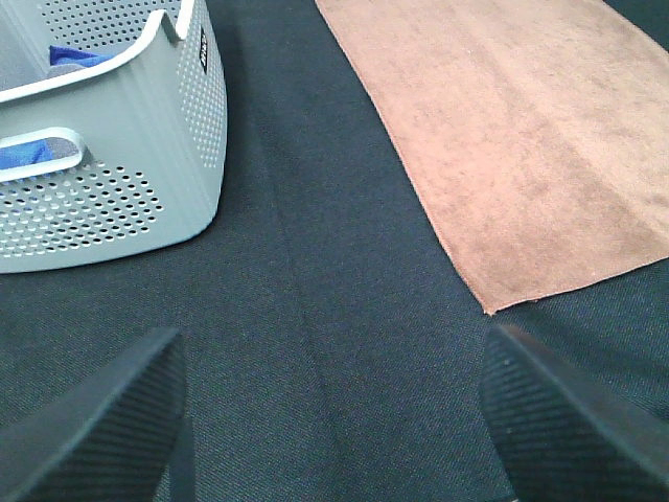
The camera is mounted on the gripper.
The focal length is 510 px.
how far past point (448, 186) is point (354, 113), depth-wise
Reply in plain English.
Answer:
It's 2.8 in farther away.
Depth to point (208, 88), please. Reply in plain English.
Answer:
It's about 17.0 in away.
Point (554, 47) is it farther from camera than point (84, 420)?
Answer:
yes
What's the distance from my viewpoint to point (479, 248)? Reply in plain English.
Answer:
It's about 15.9 in away.
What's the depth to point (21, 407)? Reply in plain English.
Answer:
It's 13.7 in away.
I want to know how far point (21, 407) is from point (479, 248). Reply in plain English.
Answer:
Roughly 13.5 in.
